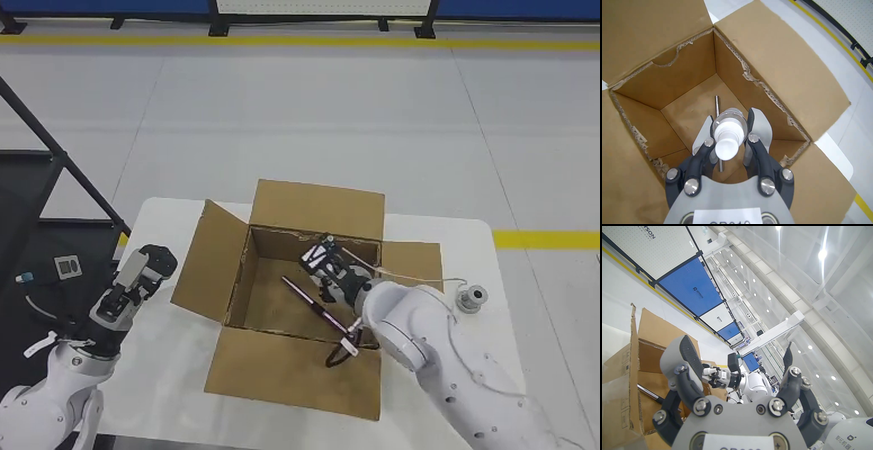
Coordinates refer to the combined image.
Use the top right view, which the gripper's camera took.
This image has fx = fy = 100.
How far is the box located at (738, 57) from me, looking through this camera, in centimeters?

It's roughly 20.1 centimeters from the lens.

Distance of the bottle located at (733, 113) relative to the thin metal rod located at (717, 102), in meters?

They're about 0.231 meters apart.

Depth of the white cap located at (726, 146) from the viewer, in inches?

I'd estimate 2.8 inches.

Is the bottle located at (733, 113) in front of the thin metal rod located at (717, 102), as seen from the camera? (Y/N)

Y

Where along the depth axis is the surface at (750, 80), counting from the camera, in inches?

Maybe 8.5 inches.

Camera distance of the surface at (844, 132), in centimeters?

It's about 104.7 centimeters away.

